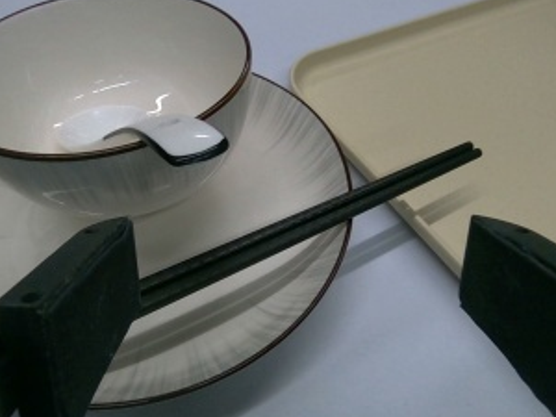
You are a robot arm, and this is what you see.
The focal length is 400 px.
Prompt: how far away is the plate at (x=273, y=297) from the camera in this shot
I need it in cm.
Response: 16.2 cm

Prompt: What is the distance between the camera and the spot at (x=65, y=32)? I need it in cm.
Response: 18.1 cm

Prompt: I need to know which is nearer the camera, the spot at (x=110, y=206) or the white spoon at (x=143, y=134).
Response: the white spoon at (x=143, y=134)

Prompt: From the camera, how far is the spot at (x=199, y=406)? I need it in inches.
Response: 5.7 in

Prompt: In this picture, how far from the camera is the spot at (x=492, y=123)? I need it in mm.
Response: 249 mm

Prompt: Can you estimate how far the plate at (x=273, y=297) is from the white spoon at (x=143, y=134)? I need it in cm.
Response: 8.4 cm

